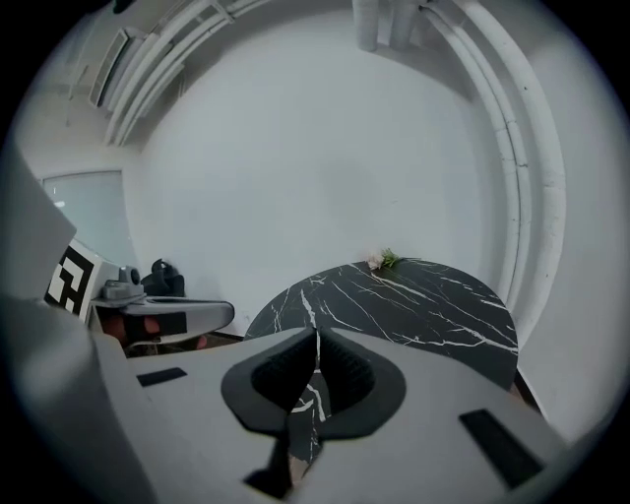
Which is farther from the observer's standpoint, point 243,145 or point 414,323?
point 243,145

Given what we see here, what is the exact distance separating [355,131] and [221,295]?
63.80 inches

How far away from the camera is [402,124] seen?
58.3 cm

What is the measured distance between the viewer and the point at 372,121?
0.615 m

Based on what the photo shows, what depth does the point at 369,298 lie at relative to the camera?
50.0 cm

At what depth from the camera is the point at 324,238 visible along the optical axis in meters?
0.857

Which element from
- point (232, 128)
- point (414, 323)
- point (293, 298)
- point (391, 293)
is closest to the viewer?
point (414, 323)

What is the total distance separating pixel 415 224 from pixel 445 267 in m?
0.283

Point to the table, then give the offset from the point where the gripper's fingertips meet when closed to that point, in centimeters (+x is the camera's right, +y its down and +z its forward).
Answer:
[422, 305], offset (32.6, 10.8, 27.6)

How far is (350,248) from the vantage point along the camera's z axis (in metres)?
0.838

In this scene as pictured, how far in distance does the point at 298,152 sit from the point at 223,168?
57.1 cm

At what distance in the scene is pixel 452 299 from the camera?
35.2cm

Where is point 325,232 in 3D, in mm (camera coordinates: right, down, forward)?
(47, -113, 846)

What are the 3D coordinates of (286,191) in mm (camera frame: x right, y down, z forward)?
(-177, -358, 827)

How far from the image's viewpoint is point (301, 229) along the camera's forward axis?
871 millimetres

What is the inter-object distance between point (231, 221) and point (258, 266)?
374mm

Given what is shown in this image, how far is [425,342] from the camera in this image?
0.884 feet

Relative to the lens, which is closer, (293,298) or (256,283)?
(293,298)
